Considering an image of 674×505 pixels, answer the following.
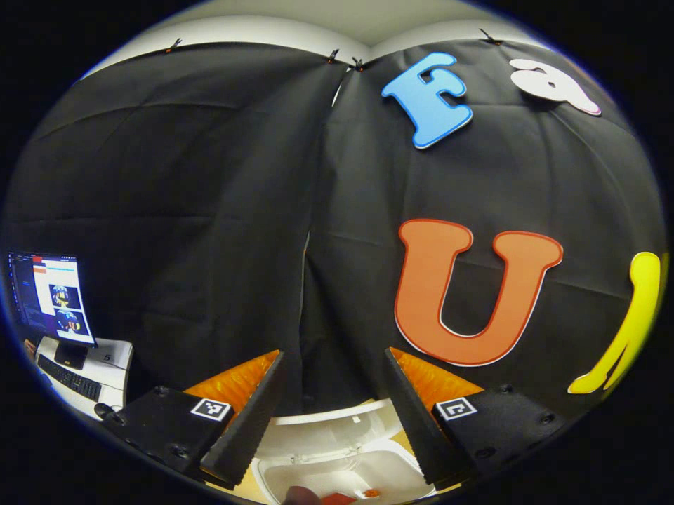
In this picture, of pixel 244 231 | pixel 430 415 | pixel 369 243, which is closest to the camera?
pixel 430 415

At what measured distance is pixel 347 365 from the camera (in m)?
0.543

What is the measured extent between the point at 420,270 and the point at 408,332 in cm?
14.2

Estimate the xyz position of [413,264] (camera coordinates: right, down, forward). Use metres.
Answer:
(0.147, 0.026, 0.415)

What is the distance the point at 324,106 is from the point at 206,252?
23.74 inches

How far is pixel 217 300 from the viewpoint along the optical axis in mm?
542

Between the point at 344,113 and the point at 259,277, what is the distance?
58.9 cm

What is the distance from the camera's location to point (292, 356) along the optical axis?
60.7cm

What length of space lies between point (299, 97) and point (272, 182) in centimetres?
34.2

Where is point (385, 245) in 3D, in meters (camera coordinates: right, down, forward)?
(0.102, -0.016, 0.461)

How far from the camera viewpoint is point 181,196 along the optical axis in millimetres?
471

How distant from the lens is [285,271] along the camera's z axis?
0.589 metres

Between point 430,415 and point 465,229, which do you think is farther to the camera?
point 465,229

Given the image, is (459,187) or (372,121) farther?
(372,121)

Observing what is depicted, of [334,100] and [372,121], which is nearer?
[372,121]

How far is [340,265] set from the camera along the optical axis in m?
0.514

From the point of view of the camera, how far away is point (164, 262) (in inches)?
19.21

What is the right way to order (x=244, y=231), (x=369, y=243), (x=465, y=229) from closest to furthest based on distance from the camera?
(x=465, y=229) < (x=369, y=243) < (x=244, y=231)

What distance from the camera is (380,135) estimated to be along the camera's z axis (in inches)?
19.16

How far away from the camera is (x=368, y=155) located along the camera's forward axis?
0.498 meters

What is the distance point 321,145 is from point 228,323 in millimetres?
629

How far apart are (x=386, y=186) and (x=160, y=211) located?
58.3 centimetres

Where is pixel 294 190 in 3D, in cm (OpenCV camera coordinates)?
(-11.4, -18.9, 57.3)
